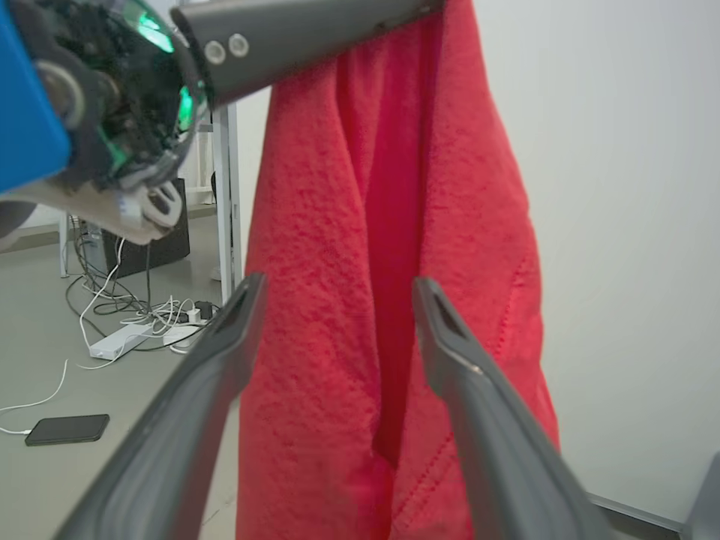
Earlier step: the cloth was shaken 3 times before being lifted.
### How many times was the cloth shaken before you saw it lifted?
3 times

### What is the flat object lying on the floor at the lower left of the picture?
It is a dark phone with a white cable attached.

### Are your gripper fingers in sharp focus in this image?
No, they look blurry.

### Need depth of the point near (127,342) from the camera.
Estimated at 116.5 cm.

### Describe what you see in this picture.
A red cloth hangs from a dark robot arm part in front of two gripper fingers, with a pale wall behind it and a phone and tangled cables on the grey floor to the left.

